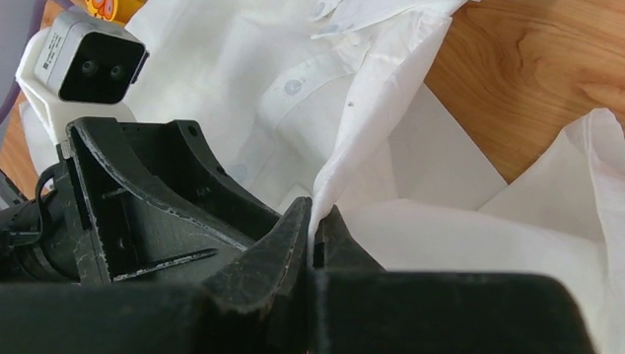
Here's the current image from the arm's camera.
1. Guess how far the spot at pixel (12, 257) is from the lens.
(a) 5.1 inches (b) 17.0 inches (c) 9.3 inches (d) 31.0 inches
c
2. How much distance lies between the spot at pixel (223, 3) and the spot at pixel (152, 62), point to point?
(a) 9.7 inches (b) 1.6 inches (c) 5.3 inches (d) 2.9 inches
d
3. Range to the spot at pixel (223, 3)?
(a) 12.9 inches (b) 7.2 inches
a
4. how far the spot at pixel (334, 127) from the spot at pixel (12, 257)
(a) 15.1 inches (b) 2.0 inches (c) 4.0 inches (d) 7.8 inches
d
